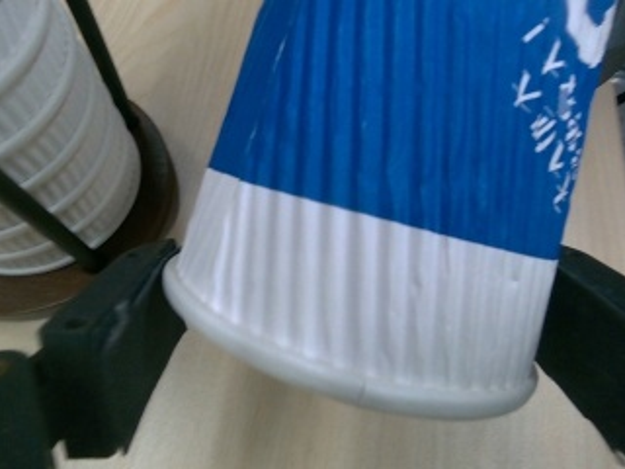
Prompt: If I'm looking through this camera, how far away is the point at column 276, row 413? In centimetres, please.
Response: 15.2 centimetres.

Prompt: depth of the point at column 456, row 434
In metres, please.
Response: 0.155 metres.

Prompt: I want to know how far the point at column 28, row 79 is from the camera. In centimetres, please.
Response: 9.9 centimetres.

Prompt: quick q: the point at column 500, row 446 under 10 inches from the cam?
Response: Yes.

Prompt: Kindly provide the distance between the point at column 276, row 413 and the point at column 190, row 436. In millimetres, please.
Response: 31 millimetres.

